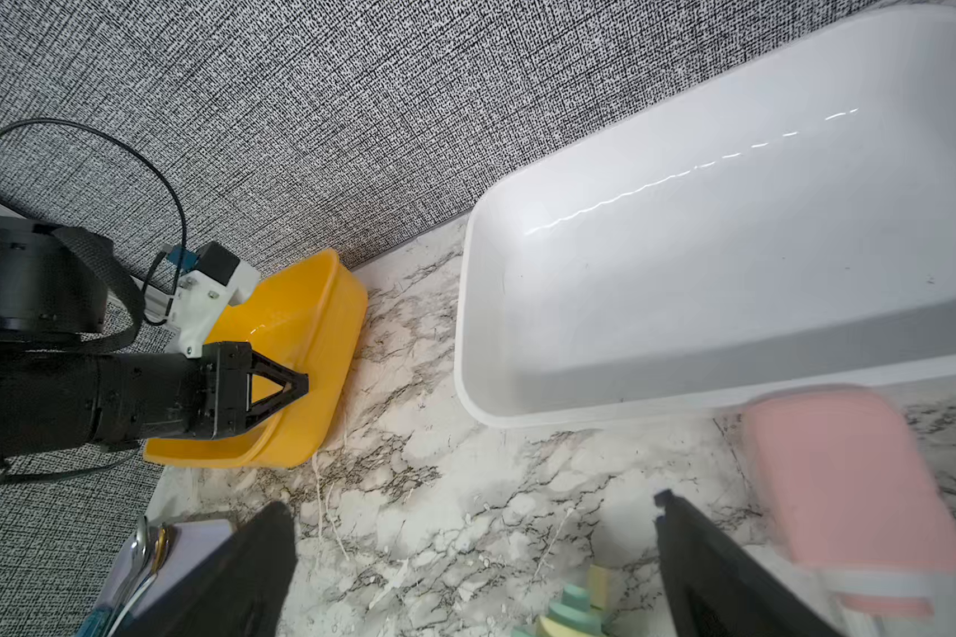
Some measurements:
How far are the fingers' ends from the pink sharpener at pixel (851, 491)? Answer: I'd put it at 6.4 inches.
